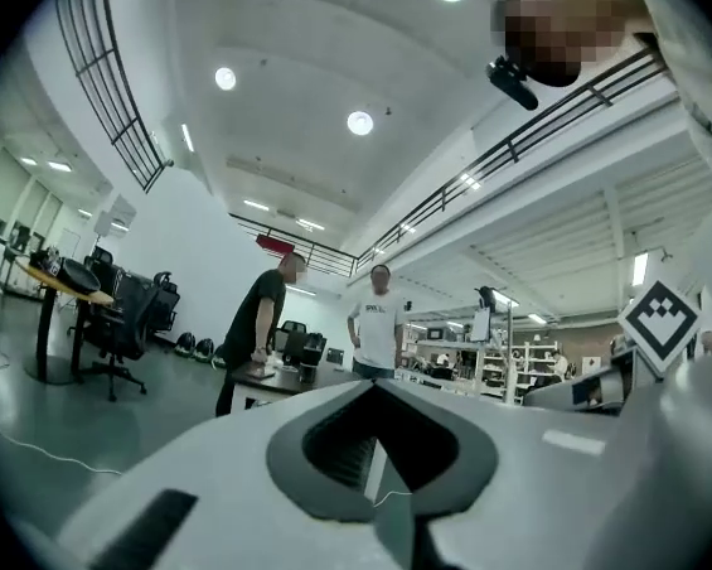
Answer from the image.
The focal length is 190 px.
> Looking at this photo, would you say the surface at 315,320 is nearer to the camera than the surface at 514,189?
Nope
> Please determine how far apart the surface at 315,320 and the surface at 313,146 are.
4.76m
> How far into the scene is the surface at 247,153, counting from the camera?
4.64m
> dist the surface at 247,153 to the surface at 436,271?
6.14m
> Which sits in front relative to the camera, the surface at 313,146 or the surface at 236,296?
The surface at 236,296
> Out of the surface at 251,182 and the surface at 436,271, which is closer in?
The surface at 436,271
> Straight-line distance, the surface at 236,296 to the surface at 251,182?
4.88m
